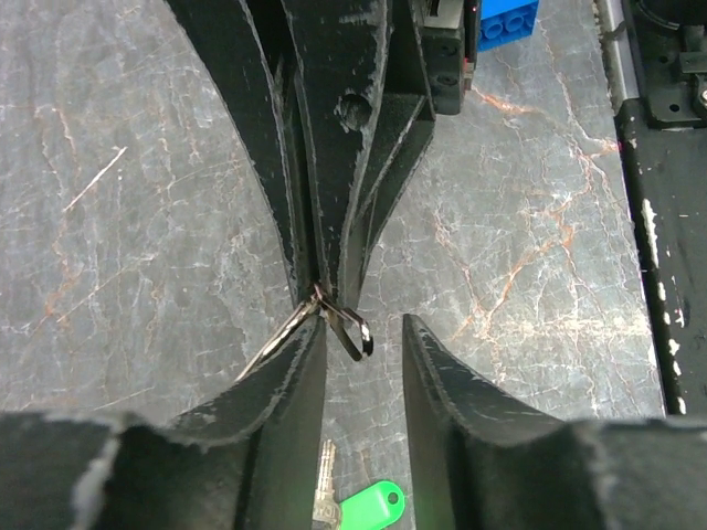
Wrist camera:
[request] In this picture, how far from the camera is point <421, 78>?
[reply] approx. 5.2 inches
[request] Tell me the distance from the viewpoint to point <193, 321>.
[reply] approx. 12.9 inches
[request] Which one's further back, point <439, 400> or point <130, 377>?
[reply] point <130, 377>
